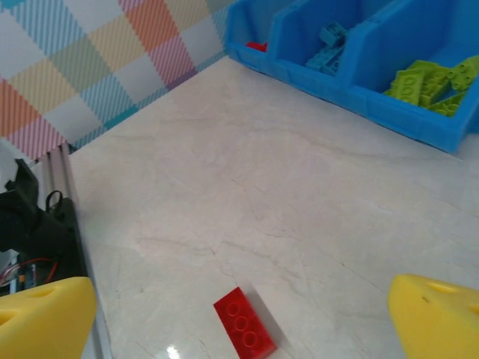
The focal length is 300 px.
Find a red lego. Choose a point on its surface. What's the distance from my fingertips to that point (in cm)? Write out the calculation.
Where the fingertips would meet: at (240, 291), depth ≈ 9.3 cm
Red lego: at (251, 340), depth ≈ 26.3 cm
Ahead = object depth − fingertip depth = 26.3 − 9.3 = 17.0 cm
Right of the fingertips ≈ 1.3 cm
Down from the fingertips ≈ 10.9 cm
Straight-line distance = √(ahead² + right² + down²) = √(17.0² + 1.3² + 10.9²) = 20.2 cm
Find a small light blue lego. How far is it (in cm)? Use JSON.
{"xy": [333, 35], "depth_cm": 49.8}
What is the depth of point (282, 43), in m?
0.474
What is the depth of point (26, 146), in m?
0.636
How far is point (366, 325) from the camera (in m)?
0.258
